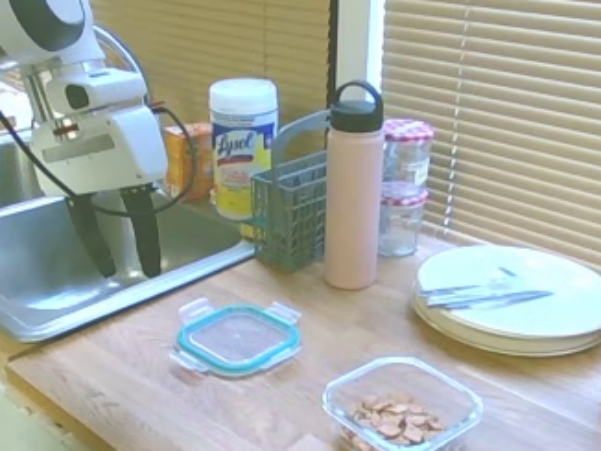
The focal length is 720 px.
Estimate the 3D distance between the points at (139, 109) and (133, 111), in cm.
0.7
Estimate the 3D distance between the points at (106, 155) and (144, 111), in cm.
6.2
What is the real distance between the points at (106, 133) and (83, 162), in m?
0.059
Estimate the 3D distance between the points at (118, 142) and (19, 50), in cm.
11.8
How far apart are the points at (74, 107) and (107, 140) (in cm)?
4.3
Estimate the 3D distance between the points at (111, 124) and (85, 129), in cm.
5.6
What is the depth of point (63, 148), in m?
0.775
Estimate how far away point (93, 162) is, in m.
0.742
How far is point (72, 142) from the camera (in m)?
0.758
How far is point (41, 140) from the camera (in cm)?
79.5
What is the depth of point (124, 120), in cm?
68.3
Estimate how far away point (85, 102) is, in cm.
68.2
